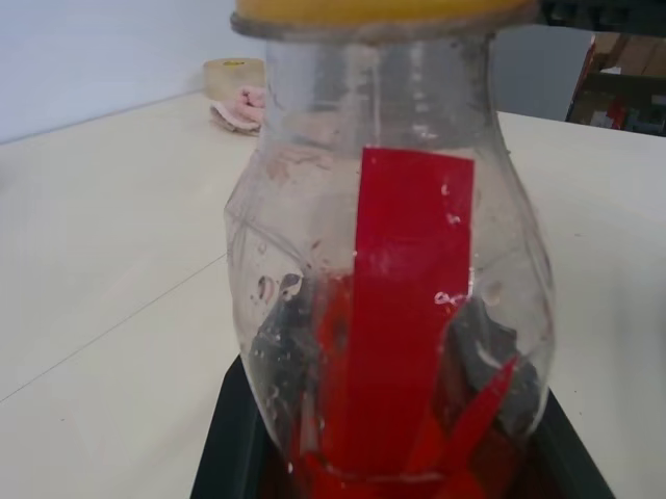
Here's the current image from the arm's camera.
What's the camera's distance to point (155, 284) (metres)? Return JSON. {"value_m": 0.304}
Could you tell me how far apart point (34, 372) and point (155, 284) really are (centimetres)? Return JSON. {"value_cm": 9.2}
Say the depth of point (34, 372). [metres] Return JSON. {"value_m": 0.240}
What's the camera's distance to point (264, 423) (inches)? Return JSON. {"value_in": 2.4}
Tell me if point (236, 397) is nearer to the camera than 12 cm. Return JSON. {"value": true}
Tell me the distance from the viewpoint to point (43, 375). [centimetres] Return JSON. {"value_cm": 23.8}
